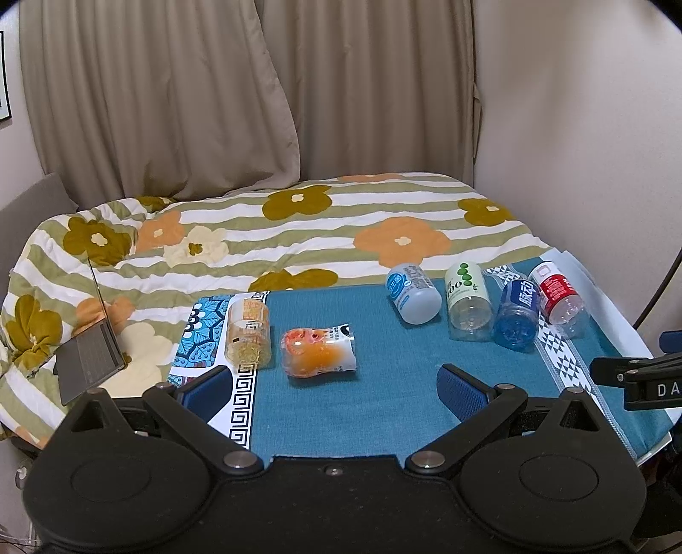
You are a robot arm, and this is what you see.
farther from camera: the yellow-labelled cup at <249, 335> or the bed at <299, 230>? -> I think the bed.
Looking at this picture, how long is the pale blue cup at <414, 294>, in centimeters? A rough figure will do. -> I make the pale blue cup at <414, 294> about 9 cm.
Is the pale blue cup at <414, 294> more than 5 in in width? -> nope
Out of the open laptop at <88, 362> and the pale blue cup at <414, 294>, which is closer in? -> The nearer one is the pale blue cup.
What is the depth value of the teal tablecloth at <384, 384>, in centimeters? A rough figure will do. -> The camera is 37 cm from the teal tablecloth at <384, 384>.
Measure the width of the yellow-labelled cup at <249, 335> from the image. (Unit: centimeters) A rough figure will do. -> Maybe 6 cm.
